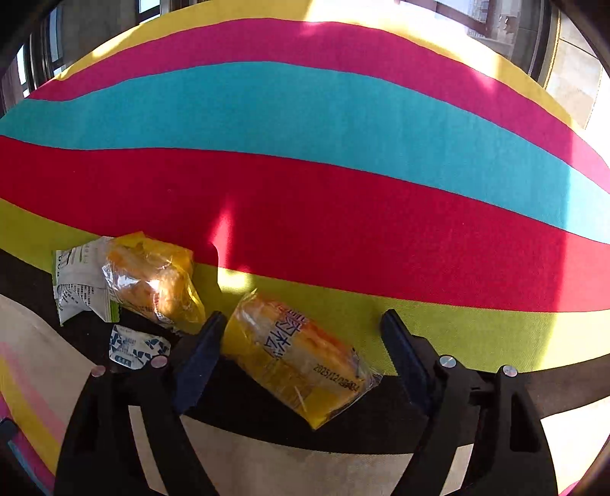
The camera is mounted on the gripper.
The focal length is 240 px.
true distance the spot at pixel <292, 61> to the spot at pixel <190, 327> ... 161mm
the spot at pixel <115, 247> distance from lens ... 101mm
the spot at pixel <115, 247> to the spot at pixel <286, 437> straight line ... 137mm
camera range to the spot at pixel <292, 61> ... 103mm
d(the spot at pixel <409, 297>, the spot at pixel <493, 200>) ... 83mm
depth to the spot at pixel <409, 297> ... 118mm
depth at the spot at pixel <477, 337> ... 106mm
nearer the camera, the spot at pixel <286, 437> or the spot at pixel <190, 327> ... the spot at pixel <286, 437>
